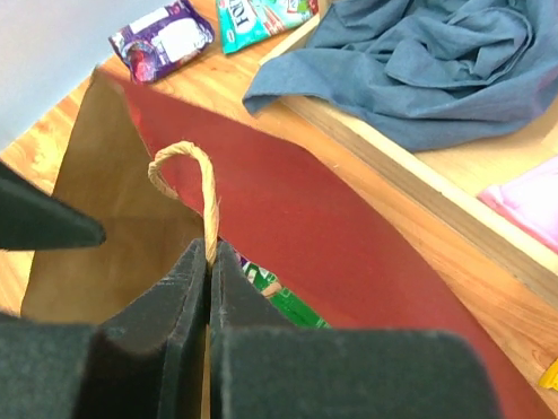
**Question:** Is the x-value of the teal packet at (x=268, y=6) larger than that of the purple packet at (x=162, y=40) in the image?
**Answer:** yes

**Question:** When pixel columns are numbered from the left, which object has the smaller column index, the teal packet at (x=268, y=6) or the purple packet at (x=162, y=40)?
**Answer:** the purple packet

